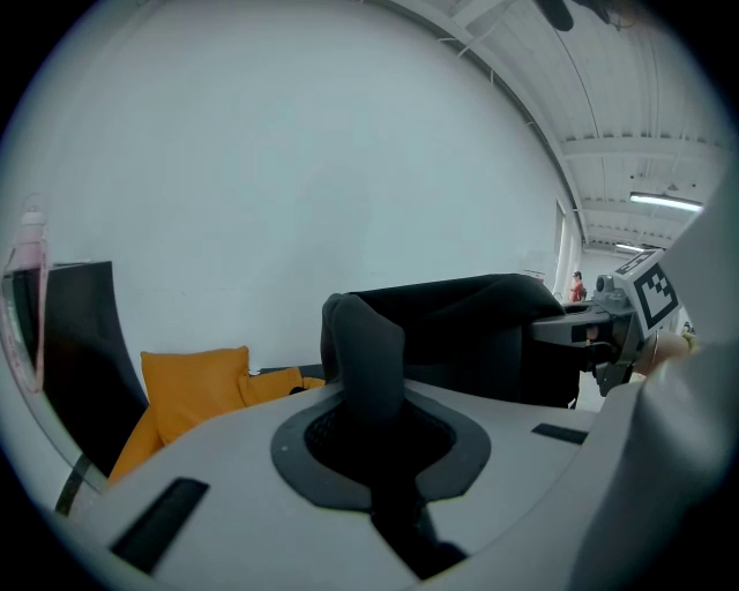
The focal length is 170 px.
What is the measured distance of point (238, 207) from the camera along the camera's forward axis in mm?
412

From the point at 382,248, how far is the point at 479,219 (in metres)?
0.630

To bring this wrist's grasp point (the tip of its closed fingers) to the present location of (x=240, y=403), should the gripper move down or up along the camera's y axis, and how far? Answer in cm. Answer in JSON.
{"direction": "down", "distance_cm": 26.5}

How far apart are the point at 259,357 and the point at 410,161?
37.19 inches

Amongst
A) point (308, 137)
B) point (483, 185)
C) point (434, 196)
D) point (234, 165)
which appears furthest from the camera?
point (483, 185)

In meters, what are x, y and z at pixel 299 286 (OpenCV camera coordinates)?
(-0.235, -0.026, 0.547)

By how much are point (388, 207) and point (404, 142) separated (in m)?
0.301

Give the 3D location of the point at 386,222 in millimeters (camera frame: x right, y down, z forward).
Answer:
(55, -269, 617)

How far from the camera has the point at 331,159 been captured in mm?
486

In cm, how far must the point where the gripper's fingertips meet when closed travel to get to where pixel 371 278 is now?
54.6

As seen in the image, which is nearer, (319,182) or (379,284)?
(319,182)

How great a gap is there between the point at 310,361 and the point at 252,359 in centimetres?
21.1

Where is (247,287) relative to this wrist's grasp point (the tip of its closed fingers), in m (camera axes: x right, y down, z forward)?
(-0.394, -0.074, 0.369)

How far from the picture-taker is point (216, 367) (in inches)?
15.29

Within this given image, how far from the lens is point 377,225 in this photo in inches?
23.84

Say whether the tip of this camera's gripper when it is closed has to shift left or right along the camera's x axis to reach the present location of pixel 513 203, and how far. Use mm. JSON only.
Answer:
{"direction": "right", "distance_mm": 999}

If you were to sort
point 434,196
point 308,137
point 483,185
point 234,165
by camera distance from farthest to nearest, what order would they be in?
1. point 483,185
2. point 434,196
3. point 308,137
4. point 234,165

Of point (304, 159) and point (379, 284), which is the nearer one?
point (304, 159)

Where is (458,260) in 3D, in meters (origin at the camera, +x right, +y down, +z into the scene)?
(0.442, -0.173, 0.816)

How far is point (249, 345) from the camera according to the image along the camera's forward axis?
1.689 ft

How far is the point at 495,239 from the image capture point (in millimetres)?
923

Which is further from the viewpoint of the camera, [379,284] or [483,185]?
[483,185]

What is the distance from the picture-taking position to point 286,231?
49.1cm

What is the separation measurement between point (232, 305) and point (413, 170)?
0.829 meters

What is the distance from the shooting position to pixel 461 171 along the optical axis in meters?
0.705

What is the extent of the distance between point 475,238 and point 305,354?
99.0cm

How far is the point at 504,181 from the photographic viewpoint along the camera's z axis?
0.865m
